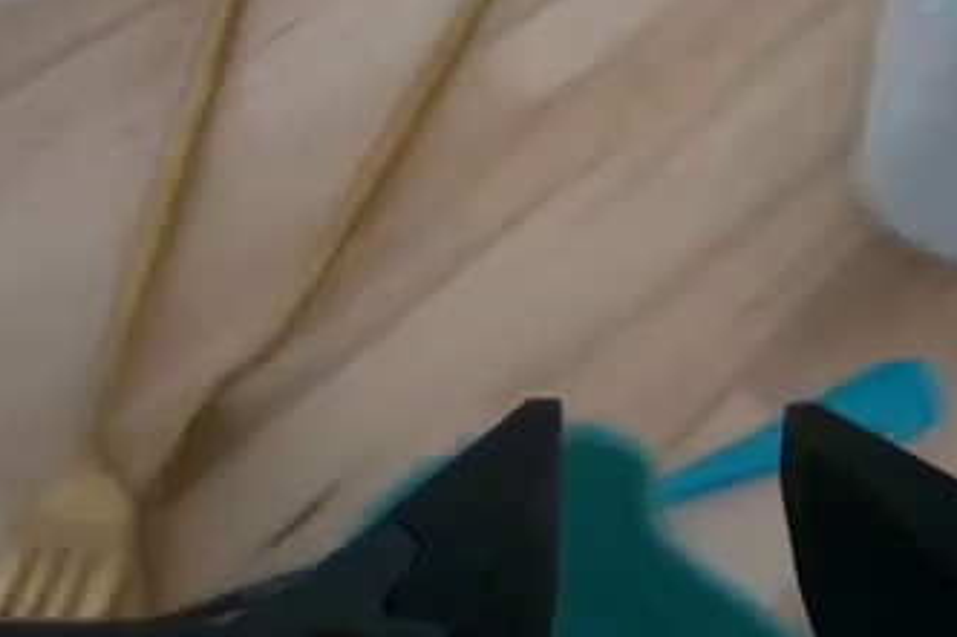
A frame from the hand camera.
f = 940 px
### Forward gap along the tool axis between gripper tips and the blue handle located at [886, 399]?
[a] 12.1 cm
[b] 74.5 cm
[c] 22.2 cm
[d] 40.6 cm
a

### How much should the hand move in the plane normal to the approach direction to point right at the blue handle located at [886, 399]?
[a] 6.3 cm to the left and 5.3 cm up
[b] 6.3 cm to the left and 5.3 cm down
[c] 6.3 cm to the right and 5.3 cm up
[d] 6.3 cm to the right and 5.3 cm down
d

